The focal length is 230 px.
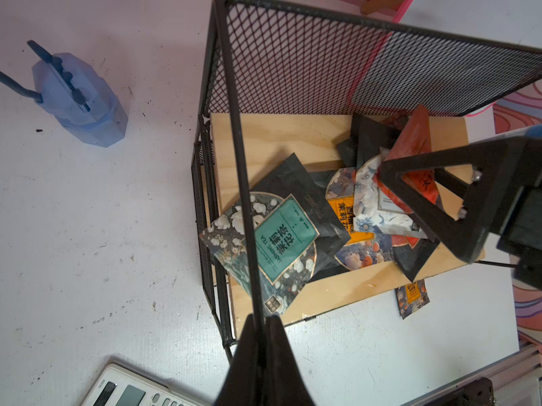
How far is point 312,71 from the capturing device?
0.443ft

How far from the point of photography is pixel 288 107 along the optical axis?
0.583 feet

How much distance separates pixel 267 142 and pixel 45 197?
0.28 meters

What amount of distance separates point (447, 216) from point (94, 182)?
358 millimetres

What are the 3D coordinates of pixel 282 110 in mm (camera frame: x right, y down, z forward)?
(9, -69, 180)

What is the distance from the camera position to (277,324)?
86 millimetres

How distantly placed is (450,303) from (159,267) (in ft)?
1.80

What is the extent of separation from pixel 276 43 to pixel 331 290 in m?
0.17

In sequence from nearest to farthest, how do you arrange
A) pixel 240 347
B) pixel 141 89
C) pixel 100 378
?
1. pixel 240 347
2. pixel 100 378
3. pixel 141 89

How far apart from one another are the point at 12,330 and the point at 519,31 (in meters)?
0.68

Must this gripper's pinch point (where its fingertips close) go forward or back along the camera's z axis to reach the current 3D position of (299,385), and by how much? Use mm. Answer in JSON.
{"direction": "back", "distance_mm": 33}

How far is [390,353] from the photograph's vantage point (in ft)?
1.36

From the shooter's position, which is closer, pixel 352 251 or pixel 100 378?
pixel 352 251

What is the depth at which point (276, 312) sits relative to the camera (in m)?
0.17

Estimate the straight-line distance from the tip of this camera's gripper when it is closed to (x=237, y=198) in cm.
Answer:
9.2

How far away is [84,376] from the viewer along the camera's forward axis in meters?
0.25

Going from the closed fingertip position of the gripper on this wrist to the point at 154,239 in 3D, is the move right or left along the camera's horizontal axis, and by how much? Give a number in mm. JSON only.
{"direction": "left", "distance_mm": 148}

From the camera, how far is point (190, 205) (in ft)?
1.02

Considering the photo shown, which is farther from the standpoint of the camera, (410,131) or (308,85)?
(410,131)

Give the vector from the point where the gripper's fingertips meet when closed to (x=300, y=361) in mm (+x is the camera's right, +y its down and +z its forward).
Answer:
(49, 176, 254)

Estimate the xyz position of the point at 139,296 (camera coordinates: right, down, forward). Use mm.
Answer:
(-167, 111, 279)

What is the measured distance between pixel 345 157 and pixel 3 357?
395mm

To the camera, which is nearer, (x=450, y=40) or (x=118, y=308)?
(x=450, y=40)

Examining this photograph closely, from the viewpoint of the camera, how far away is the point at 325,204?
18.4cm

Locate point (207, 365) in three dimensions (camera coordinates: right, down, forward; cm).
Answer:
(-8.5, 20.1, 29.9)

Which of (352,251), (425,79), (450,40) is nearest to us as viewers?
(450,40)

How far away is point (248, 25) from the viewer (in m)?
0.10
